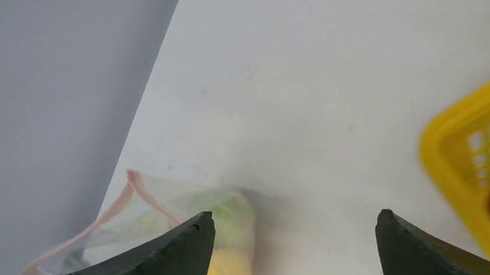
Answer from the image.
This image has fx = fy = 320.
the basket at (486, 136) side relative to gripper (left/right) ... Right.
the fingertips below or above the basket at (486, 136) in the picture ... Below.
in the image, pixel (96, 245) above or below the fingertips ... Below.
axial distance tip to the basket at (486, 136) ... 3.2in.
